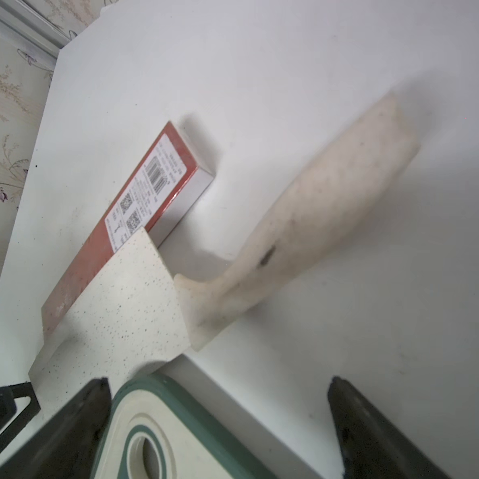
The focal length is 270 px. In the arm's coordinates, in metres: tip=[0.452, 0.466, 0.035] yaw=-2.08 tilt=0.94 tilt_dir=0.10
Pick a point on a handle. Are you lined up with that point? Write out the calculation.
Handle: pixel (326, 201)
Going straight down, the gripper lands at: (253, 381)
Error right in the picture ~ 0.040 m
Error up in the picture ~ 0.064 m
Picture right, in the arm's axes = (cos(yaw), sin(yaw)) = (cos(-2.08), sin(-2.08)) = (-0.487, -0.873)
Picture up, in the arm's axes = (-sin(yaw), cos(yaw)) = (0.873, -0.487)
Move = error right * picture right + error up * picture up = 0.040 * (-0.487, -0.873) + 0.064 * (0.873, -0.487) = (0.036, -0.066) m
New position = tip + move = (0.452, 0.466) + (0.036, -0.066) = (0.488, 0.400) m
Distance to move = sqrt(0.036**2 + (-0.066)**2) = 0.075 m
Lined up (within 0.02 m)? 0.075 >= 0.02, so no
